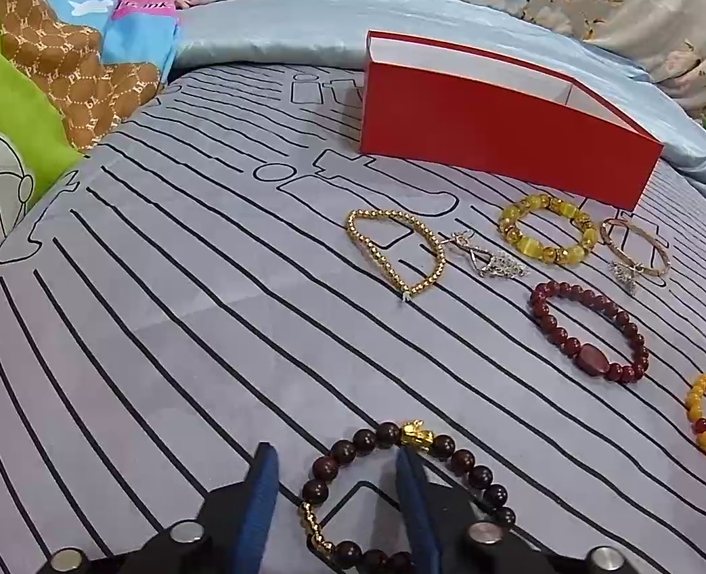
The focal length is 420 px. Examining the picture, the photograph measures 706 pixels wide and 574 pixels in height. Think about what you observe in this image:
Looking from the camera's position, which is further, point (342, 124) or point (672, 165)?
point (672, 165)

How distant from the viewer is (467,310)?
0.177 m

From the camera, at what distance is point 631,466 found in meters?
0.127

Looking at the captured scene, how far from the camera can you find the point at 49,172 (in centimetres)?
23.3

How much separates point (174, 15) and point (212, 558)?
2.063 ft

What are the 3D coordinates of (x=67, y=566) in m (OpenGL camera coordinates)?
(-0.055, -0.051, -0.051)

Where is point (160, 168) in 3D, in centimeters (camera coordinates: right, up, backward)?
(-12.1, 8.0, -23.9)

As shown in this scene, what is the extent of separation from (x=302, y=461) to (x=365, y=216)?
13.5cm

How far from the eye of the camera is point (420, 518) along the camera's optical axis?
0.080m

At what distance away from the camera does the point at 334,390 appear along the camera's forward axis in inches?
5.55

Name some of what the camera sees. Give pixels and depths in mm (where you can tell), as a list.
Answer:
- red open box (497,133): 255 mm
- gold bead chain (396,251)
- gold charm (416,436)

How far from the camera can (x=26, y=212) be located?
21.3 centimetres

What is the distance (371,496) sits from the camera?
0.114 metres

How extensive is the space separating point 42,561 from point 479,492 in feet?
0.468

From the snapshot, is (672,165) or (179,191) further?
(672,165)

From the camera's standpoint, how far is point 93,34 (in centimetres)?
33.0

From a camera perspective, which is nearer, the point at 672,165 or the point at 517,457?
the point at 517,457

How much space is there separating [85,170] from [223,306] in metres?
0.176
